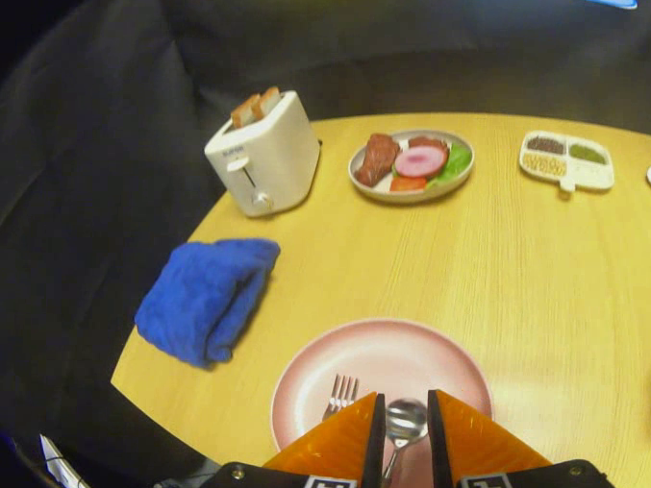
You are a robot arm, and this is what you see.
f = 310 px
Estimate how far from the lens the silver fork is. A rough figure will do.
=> The camera depth at the silver fork is 27 cm.
